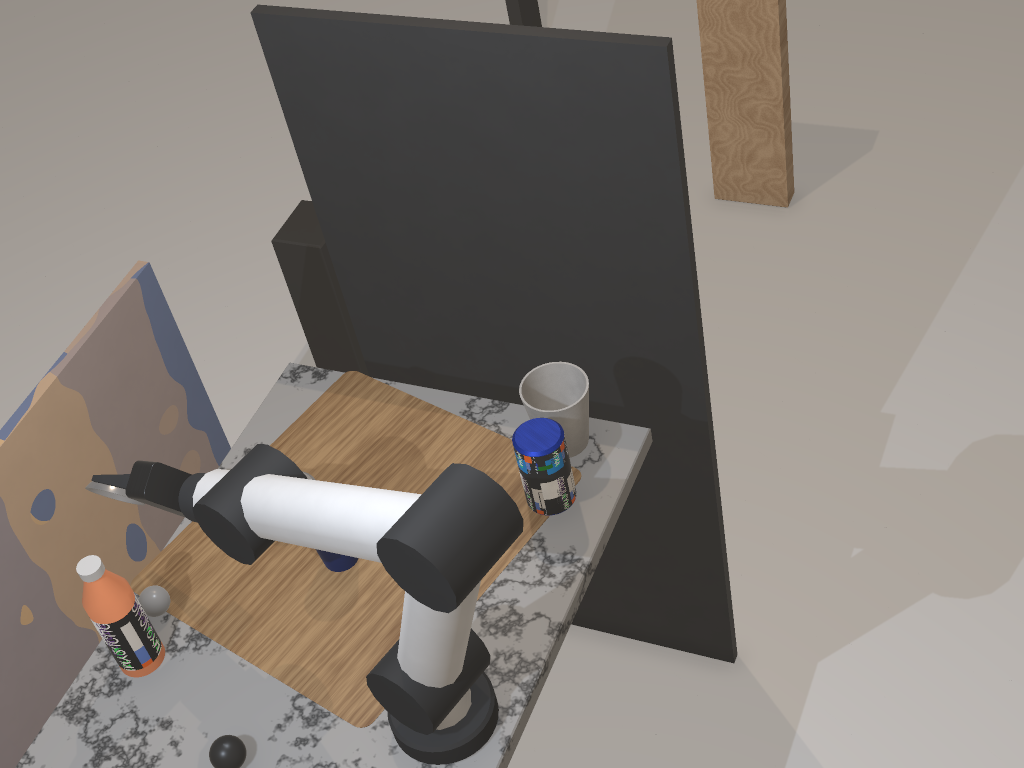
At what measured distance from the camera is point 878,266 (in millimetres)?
3374

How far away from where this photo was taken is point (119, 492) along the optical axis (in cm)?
191.9

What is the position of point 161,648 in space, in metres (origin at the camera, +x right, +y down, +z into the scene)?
(-0.438, 0.330, 1.893)

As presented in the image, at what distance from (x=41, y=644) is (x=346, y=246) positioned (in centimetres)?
72.7

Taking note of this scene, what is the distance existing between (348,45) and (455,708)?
880 mm

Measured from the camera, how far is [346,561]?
193.7cm

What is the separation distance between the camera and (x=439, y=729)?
5.630 feet

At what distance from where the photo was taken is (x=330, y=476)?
207.1 cm

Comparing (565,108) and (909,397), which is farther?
(909,397)

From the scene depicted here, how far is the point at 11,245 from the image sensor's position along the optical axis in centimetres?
397.9

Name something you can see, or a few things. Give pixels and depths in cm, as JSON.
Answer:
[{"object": "cup", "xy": [559, 394], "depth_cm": 203.4}, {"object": "ball", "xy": [227, 752], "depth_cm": 173.7}]

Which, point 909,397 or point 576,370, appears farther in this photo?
point 909,397

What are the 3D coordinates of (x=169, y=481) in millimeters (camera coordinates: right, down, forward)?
(-408, 116, 1806)

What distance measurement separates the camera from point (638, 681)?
2716 millimetres

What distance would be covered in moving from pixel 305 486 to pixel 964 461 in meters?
1.72

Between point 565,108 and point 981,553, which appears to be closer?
point 565,108

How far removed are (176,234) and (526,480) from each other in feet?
7.28

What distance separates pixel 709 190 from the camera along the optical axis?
3660 mm
